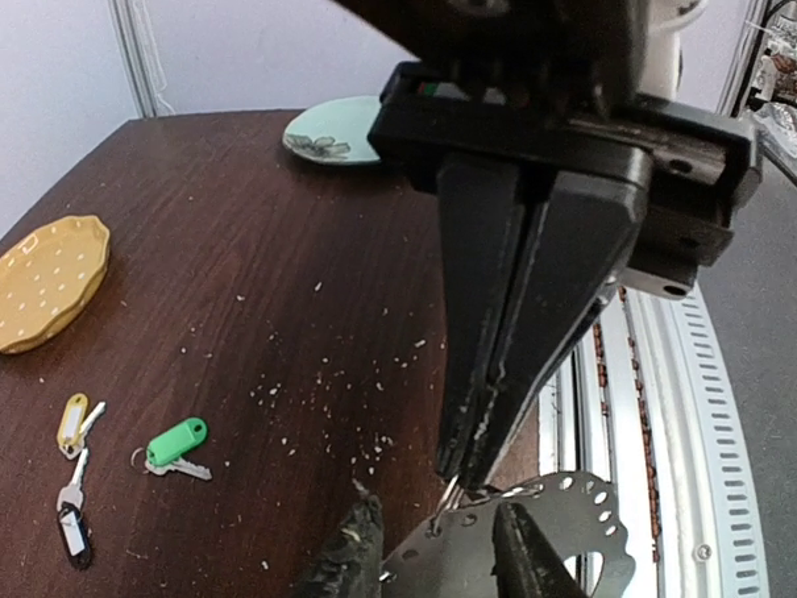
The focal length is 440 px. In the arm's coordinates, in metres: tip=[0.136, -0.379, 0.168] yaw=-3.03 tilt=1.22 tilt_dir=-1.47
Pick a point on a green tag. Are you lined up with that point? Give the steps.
Green tag: pixel (189, 434)
Spot straight below the gripper: (433, 595)
Error right in the image ≈ -0.168 m
Error up in the image ≈ 0.086 m
Image right, in the arm's axes = (cos(yaw), sin(yaw)) = (cos(-3.03), sin(-3.03)) = (-0.994, -0.111)
Image up, in the arm's axes = (-sin(yaw), cos(yaw)) = (0.111, -0.994)
Move = error right × image right + error up × image up = -0.168 × (-0.994, -0.111) + 0.086 × (0.111, -0.994) = (0.177, -0.067) m
Goal = tip + move = (0.136, -0.379) + (0.177, -0.067) = (0.313, -0.446) m
Length of the move = √(0.177² + (-0.067)²) = 0.189 m
Lined up (within 0.02 m)? 0.189 ≥ 0.02, so no
